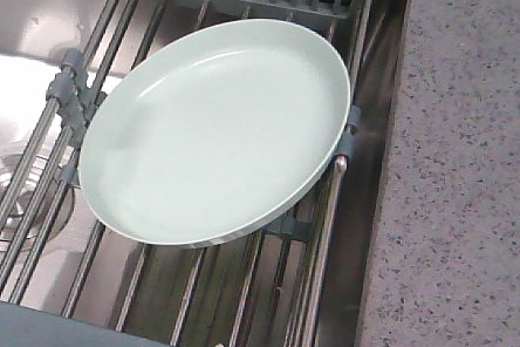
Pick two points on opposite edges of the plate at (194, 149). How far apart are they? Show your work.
Physical size ≈ 17.2 cm
Edges: (99, 219), (334, 48)
Apparent size = sqrt((334 - 99)^2 + (219 - 48)^2) = 291 px
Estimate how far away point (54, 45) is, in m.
0.583
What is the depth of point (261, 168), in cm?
34.9
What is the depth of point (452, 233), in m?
0.283
